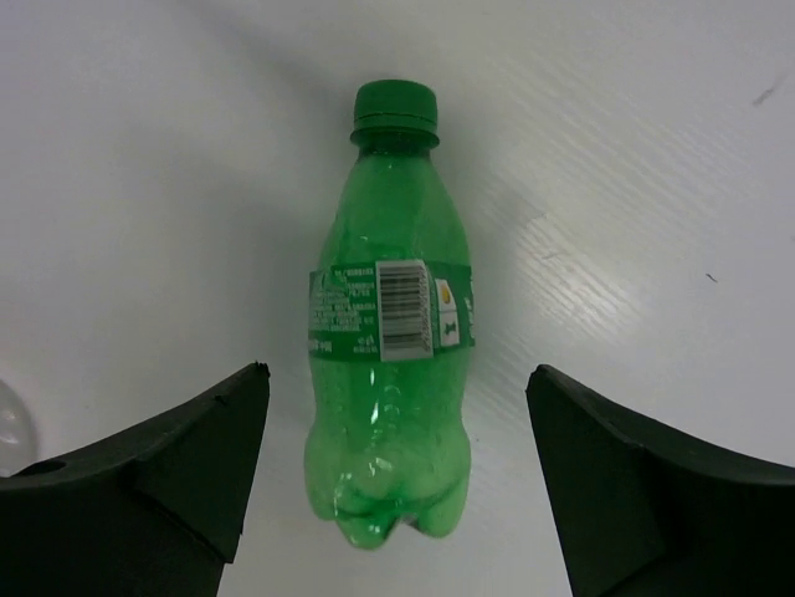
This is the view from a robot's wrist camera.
How wide must the gripper open to fit around the green bottle (inches)? Answer: Looks like 2 inches.
How long is the green bottle, measured along its longest visible side (inches)? Answer: My estimate is 6 inches.
So how far away from us is the green bottle in this picture (inches)? Answer: It's about 6 inches away.
